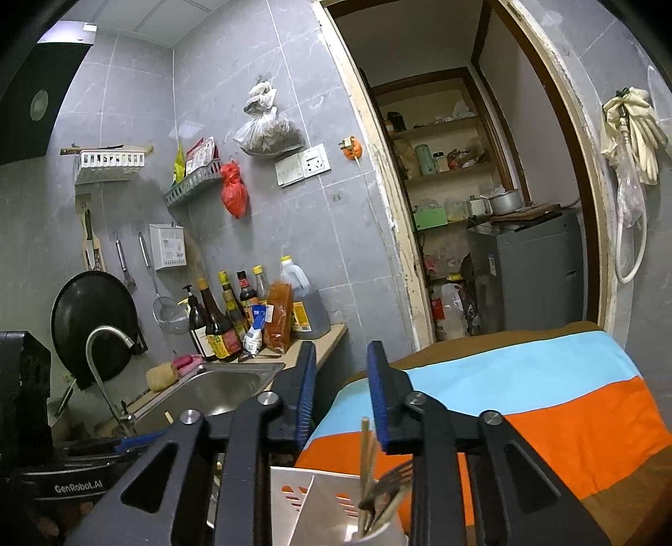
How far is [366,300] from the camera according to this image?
768mm

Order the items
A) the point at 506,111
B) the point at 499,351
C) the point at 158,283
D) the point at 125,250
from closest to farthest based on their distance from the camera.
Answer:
the point at 499,351, the point at 125,250, the point at 158,283, the point at 506,111

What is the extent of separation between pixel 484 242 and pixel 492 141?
102.0cm

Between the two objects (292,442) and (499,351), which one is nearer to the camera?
(292,442)

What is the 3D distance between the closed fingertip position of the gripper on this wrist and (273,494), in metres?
0.18

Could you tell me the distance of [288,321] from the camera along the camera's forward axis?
0.72 meters

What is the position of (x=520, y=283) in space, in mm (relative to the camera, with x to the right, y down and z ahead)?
(783, 1, 909)

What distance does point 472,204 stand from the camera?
1623 mm

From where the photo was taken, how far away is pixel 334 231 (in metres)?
0.74

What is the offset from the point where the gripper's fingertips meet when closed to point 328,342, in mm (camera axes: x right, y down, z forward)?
(-27, 127, 574)

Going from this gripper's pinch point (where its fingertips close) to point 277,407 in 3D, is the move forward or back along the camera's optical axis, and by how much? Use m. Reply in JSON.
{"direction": "back", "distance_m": 0.056}

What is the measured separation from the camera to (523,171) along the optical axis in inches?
51.20

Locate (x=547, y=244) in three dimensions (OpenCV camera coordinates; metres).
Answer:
(0.907, -0.166, 0.835)

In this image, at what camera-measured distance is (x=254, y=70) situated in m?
0.66

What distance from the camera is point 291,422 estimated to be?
0.07 meters

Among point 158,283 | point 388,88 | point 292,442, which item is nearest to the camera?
point 292,442

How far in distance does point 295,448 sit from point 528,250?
3.806ft

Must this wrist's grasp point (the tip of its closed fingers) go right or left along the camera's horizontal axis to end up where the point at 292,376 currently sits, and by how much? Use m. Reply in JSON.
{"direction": "left", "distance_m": 0.018}

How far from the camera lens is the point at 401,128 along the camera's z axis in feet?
5.57

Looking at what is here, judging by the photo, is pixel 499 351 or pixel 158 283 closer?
pixel 499 351

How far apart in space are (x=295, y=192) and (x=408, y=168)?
4.441 feet

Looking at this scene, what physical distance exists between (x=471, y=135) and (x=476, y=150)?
15.8cm

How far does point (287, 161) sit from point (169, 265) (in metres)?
0.52

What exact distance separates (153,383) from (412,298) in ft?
2.71

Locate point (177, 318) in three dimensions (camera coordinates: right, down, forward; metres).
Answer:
(-0.557, 0.121, 0.764)

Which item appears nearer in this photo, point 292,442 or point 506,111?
point 292,442

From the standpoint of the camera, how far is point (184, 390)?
2.061 feet
